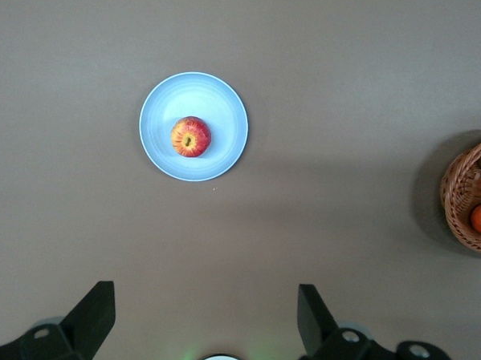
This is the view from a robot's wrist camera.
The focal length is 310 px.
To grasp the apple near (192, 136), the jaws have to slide left.
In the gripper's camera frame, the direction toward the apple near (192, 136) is up.
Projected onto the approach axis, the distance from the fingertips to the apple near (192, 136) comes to 38.5 cm.
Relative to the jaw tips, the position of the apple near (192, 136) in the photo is higher.
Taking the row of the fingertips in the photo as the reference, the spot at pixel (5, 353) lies below it.
